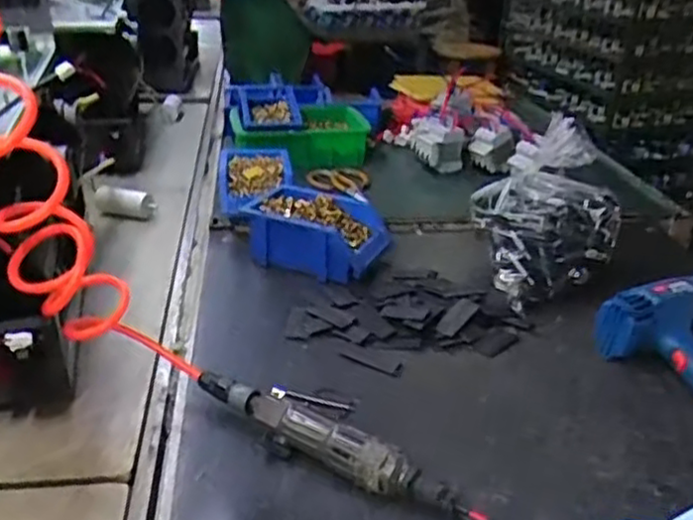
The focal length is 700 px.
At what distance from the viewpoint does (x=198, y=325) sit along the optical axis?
805 millimetres

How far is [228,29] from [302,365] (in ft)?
4.611

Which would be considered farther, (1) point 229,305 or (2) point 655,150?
(2) point 655,150

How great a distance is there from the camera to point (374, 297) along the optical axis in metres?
0.861

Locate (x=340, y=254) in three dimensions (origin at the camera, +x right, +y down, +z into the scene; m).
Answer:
(-0.008, -0.007, 0.890)

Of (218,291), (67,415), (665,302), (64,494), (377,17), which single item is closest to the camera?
(64,494)

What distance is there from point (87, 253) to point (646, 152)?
207.3cm

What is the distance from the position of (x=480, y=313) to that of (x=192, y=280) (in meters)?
0.371

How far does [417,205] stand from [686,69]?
1.602 metres

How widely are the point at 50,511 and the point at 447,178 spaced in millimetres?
870

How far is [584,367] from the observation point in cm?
76.8

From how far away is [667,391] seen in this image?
715 millimetres

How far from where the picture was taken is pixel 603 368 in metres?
0.764

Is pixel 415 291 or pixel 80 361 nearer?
pixel 80 361

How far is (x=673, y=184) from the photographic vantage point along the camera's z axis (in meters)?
2.337

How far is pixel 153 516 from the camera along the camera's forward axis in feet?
1.907

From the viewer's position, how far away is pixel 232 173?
1033mm

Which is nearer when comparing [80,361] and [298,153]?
[80,361]

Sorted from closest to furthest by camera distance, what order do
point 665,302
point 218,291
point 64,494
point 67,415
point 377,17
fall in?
1. point 64,494
2. point 67,415
3. point 665,302
4. point 218,291
5. point 377,17

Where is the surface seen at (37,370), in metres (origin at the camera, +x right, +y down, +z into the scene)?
(-0.291, 0.104, 0.657)

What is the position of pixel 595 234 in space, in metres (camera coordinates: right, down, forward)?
(0.311, -0.032, 0.873)

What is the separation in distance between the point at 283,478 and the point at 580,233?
1.621 ft

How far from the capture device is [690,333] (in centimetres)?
73.8
